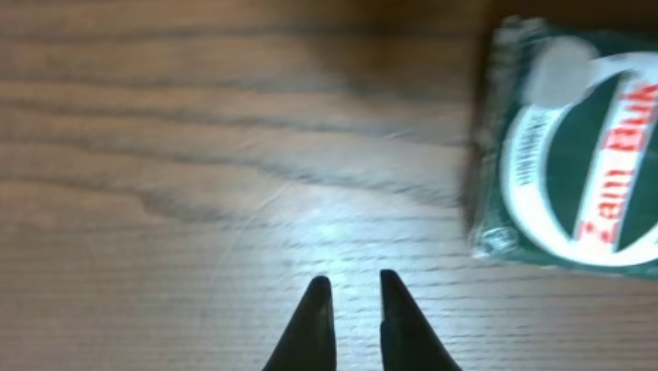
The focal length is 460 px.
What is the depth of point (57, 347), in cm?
18.0
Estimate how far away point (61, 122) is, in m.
0.151
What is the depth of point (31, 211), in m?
0.163
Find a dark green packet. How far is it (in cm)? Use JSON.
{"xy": [628, 119], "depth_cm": 10.8}
